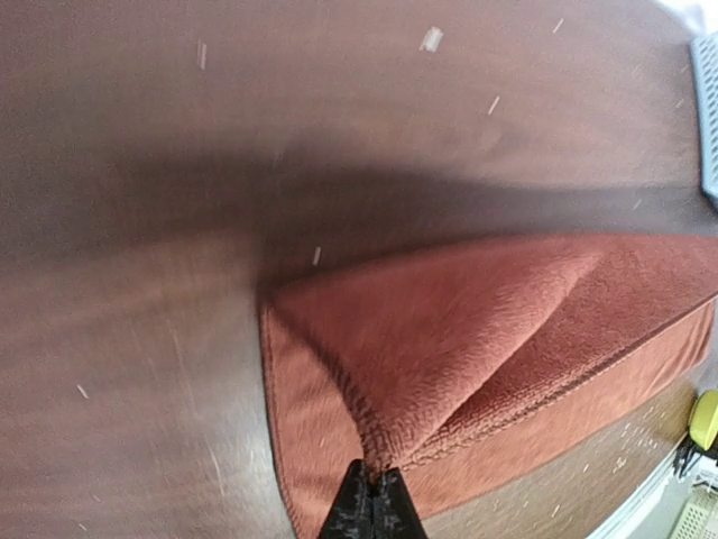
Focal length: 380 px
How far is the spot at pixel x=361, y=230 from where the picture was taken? 18.1 cm
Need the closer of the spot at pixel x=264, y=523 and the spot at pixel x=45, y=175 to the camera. the spot at pixel x=45, y=175
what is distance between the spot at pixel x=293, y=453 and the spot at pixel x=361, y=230 11.7 cm
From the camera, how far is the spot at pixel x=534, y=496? 27.7 cm
